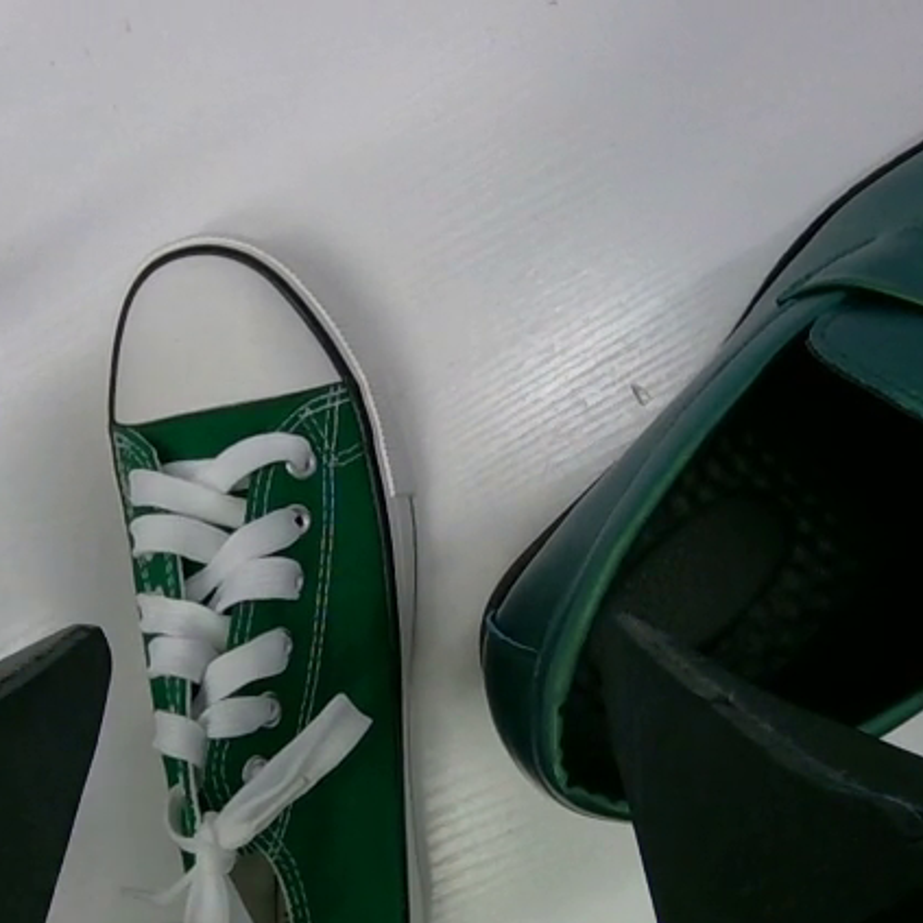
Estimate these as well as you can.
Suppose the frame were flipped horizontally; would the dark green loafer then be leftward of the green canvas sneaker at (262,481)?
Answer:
Yes
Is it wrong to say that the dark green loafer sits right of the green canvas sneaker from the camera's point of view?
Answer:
No
